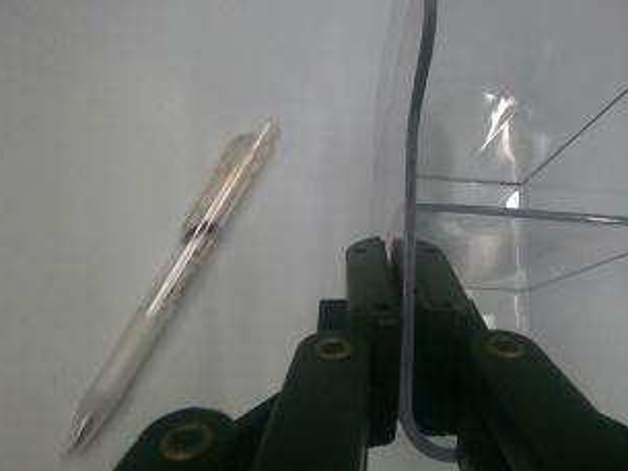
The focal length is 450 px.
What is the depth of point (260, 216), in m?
0.19
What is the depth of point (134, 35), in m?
0.21
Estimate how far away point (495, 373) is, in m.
0.06
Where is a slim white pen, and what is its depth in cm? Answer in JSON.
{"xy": [246, 151], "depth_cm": 20.0}
